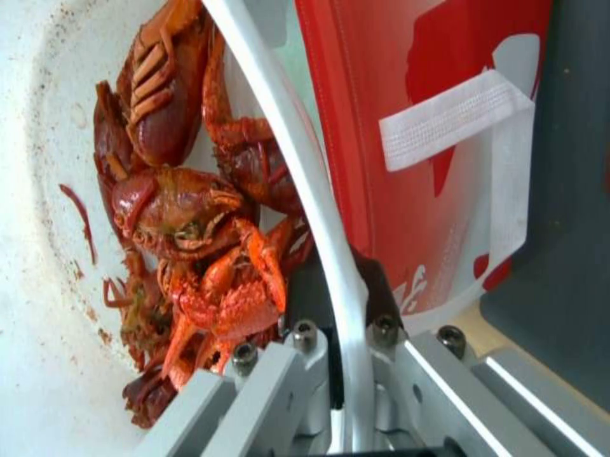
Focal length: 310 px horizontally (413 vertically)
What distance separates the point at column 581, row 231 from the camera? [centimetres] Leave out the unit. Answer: 33.3
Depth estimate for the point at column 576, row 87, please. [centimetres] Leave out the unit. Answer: 30.7
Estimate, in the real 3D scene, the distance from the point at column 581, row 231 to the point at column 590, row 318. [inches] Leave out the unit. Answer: 3.0
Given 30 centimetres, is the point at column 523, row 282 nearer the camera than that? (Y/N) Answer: N
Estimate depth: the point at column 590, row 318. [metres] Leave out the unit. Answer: 0.345
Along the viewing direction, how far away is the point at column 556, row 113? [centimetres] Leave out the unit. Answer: 32.7
